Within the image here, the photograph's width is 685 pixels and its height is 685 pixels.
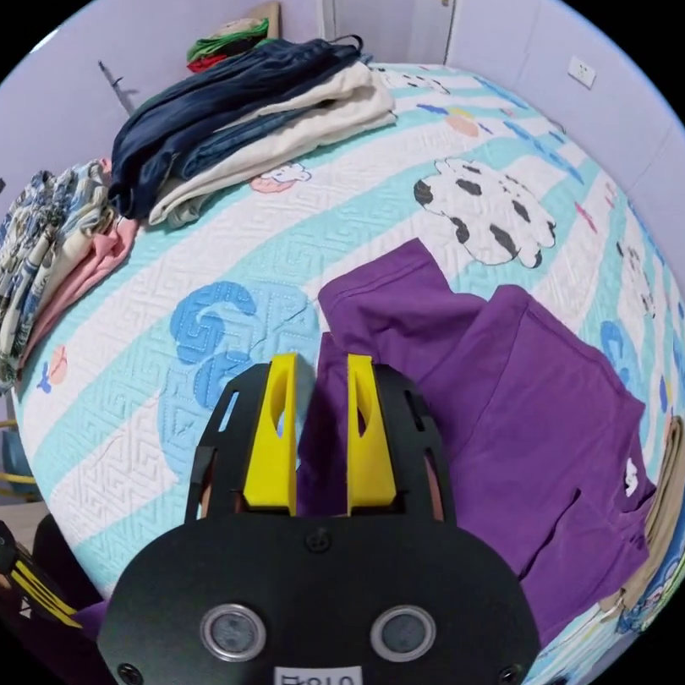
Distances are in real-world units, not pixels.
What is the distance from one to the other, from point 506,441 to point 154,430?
12.34 inches

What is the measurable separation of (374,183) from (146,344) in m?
0.302

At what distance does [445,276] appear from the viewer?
212 millimetres

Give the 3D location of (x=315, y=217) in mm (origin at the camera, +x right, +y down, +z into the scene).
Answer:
(-26, -131, 230)

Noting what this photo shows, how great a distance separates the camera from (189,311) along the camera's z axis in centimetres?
19.7

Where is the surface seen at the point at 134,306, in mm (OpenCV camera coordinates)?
(-222, -43, 195)

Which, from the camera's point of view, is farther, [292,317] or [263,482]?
[292,317]

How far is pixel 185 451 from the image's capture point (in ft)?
0.531

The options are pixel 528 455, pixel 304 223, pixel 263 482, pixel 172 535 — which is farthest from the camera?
pixel 304 223

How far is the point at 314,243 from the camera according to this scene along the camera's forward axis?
0.725 feet

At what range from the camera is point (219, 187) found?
0.223 meters

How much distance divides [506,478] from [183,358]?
30.6 centimetres

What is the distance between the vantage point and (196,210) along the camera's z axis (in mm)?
224

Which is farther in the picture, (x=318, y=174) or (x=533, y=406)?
(x=318, y=174)

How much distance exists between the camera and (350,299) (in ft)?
0.646

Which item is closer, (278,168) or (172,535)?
(172,535)

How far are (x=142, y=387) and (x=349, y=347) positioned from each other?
19.9 cm

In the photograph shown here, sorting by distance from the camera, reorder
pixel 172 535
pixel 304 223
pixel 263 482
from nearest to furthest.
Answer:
pixel 172 535 < pixel 263 482 < pixel 304 223

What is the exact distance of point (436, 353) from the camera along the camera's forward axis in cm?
18.1

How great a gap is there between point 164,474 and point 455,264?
0.338 meters

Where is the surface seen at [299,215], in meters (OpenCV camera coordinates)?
(-0.043, -0.135, 0.231)

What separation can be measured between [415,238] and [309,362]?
0.158m

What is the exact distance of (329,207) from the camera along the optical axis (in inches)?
9.23
